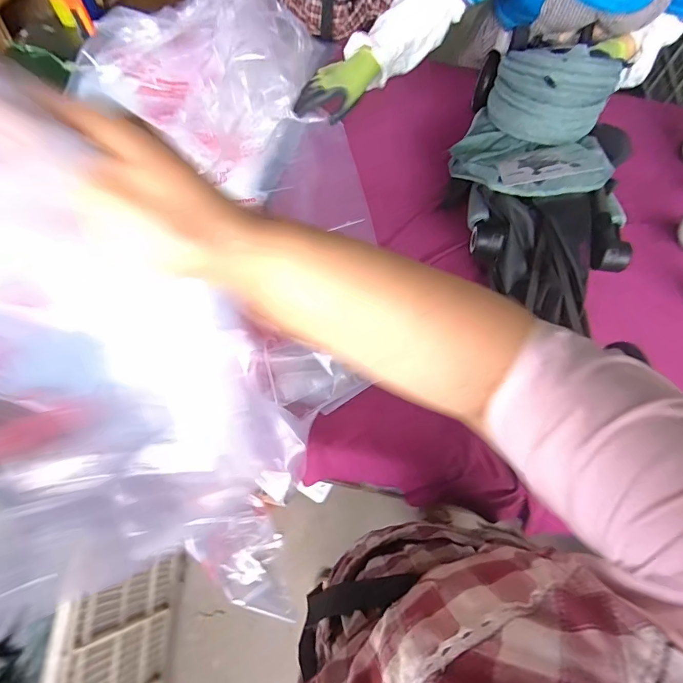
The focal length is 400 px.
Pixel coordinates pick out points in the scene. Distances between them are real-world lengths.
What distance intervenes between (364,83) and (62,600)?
1.215m

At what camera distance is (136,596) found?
39.75 inches

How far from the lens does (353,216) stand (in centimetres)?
89.0

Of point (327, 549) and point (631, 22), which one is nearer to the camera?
point (631, 22)

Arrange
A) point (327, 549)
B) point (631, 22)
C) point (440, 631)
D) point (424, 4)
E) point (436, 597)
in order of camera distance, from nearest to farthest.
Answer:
point (440, 631)
point (436, 597)
point (424, 4)
point (631, 22)
point (327, 549)

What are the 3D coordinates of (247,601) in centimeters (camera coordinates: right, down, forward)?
(-29.3, 81.3, 125.8)

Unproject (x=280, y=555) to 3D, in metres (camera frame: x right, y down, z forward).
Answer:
(-0.207, 0.726, 1.367)

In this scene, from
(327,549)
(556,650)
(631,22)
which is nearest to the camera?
(556,650)

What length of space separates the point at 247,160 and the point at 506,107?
0.596m

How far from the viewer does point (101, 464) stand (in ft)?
1.051

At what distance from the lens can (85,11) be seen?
4.046 ft

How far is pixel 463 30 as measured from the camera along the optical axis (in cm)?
130.8

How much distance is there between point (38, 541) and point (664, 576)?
938 millimetres

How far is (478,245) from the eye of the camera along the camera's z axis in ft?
2.675

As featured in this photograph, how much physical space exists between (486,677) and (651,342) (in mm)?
1172

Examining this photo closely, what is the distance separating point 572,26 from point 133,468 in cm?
143.7

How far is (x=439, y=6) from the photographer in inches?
36.32

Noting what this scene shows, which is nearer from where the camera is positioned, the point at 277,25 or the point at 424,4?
the point at 424,4

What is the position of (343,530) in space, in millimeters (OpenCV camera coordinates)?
(6, 681, 1445)

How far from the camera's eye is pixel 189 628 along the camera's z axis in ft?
4.093

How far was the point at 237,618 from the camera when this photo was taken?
1297mm

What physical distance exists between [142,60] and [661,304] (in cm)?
147.9

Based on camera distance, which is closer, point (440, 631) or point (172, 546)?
point (440, 631)
